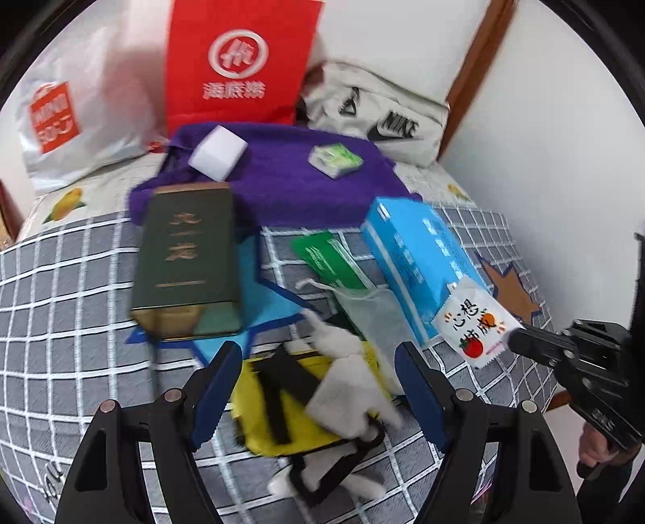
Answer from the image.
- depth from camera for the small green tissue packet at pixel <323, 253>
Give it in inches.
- It's 10.0 inches away.
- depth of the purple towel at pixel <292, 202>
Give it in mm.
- Somewhere near 241 millimeters.
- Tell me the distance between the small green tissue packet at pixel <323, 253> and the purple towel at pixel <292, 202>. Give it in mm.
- It comes to 61 millimeters.
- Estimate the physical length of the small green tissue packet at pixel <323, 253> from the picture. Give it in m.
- Approximately 0.077 meters.
